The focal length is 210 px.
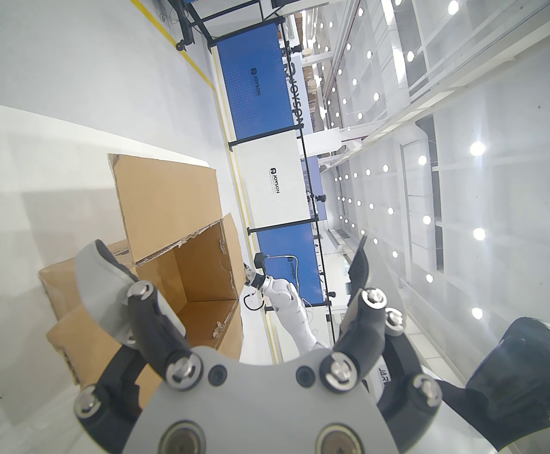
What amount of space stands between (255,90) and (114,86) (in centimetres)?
228.8

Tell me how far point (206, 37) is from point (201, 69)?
756 millimetres

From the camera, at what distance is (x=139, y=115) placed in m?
1.356

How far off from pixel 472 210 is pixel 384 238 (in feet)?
9.382

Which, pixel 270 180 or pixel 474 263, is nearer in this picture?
pixel 270 180

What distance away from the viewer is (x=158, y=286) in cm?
47.5

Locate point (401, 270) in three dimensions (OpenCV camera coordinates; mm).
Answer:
(4117, 1175, 5974)

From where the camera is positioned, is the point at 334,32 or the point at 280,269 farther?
the point at 334,32

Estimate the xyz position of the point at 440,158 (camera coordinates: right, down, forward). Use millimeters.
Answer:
(3811, -1547, 4215)

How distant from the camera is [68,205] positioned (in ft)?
1.003

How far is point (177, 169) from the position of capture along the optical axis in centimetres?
31.2

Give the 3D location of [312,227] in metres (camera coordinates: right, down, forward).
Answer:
(0.788, -0.052, 3.288)

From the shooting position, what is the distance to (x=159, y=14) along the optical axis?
1.696 meters

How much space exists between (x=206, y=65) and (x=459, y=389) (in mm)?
3665

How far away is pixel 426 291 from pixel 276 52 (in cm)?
617.0

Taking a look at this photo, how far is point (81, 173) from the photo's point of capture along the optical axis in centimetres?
33.3

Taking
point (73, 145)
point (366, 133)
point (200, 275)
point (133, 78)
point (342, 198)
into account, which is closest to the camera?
point (73, 145)

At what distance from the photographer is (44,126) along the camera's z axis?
27.9 centimetres

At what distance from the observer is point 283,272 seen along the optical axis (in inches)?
138.58

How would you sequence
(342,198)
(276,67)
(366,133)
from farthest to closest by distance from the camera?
(342,198)
(366,133)
(276,67)

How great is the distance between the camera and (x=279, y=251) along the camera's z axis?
11.343ft

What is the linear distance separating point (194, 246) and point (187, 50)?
2.715 meters

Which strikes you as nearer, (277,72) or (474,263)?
(277,72)
